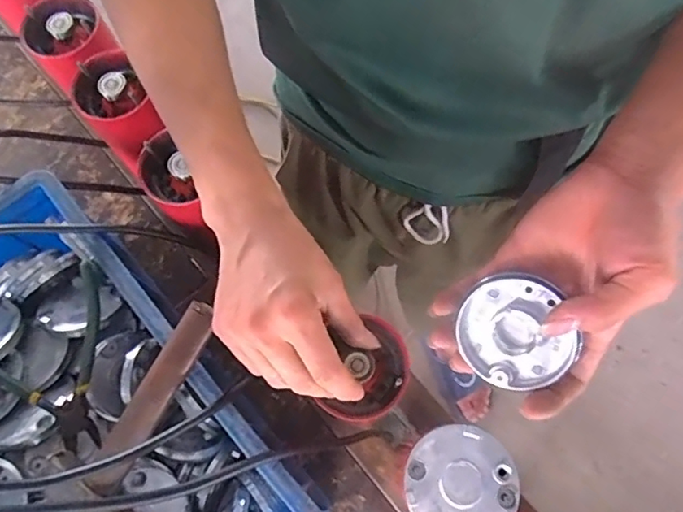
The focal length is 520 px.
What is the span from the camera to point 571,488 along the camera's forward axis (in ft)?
4.100

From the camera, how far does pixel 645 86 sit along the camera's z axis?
0.332 m

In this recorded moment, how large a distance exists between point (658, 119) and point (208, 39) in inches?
11.75

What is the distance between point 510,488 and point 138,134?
0.427 m

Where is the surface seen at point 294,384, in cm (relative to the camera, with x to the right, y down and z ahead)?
(-3.0, 8.2, 33.5)

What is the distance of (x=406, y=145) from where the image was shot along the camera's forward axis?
1.367 feet

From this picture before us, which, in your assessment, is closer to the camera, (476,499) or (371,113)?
(476,499)

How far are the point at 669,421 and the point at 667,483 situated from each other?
0.488 ft

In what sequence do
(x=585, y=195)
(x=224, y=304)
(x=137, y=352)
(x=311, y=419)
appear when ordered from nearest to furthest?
(x=585, y=195)
(x=224, y=304)
(x=137, y=352)
(x=311, y=419)

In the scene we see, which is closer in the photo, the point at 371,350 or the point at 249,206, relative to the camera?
the point at 249,206

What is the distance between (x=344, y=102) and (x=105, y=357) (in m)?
0.291

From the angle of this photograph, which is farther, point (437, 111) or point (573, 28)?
point (437, 111)

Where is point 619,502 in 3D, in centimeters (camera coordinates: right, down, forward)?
(66.9, 59.3, 125.4)

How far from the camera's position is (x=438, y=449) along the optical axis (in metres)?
0.356

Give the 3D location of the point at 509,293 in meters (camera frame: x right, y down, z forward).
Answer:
(0.105, 0.024, 0.327)

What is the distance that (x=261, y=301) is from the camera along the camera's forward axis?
12.61 inches

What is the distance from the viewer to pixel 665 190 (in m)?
0.293

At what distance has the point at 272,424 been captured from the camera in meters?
0.520

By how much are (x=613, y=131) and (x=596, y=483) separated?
1.215 meters

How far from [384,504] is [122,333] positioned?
291mm

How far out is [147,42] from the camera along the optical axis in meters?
0.362

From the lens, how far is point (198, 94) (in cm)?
35.0

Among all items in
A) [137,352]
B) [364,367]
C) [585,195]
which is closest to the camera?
[585,195]
